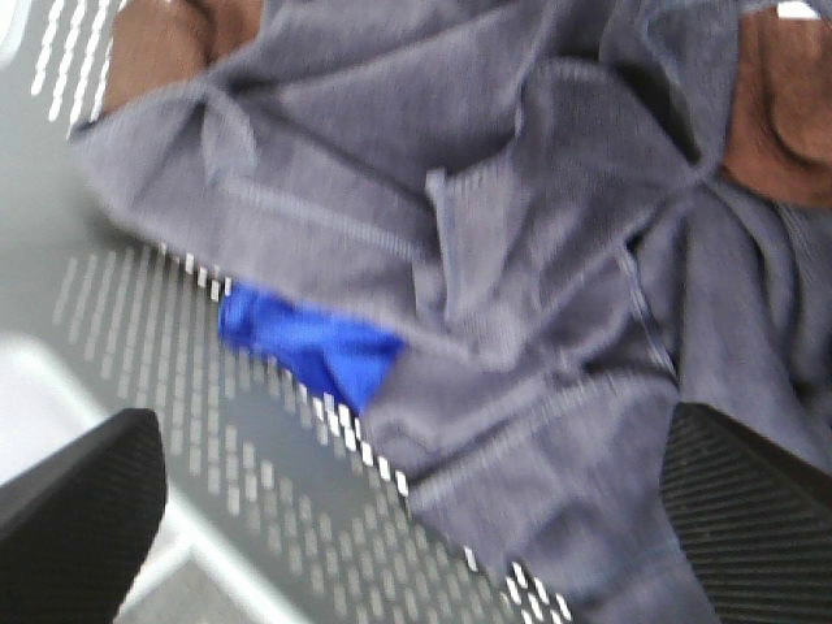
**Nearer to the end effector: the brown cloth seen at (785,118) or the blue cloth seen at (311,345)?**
The brown cloth — that one's closer.

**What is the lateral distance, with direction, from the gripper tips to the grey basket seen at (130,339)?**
Best guess: 12 centimeters to the left.

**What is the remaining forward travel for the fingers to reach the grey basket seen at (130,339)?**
15 centimeters.

